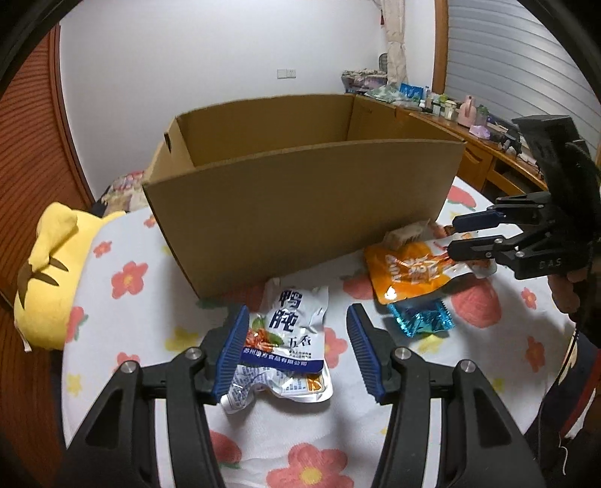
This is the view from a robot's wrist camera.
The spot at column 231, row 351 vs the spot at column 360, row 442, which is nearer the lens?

spot at column 231, row 351

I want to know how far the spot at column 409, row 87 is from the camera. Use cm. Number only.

141.9

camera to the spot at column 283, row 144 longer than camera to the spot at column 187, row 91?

no

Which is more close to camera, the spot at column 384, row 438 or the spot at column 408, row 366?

spot at column 408, row 366

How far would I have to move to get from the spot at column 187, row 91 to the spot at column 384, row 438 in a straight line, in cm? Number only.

206.7

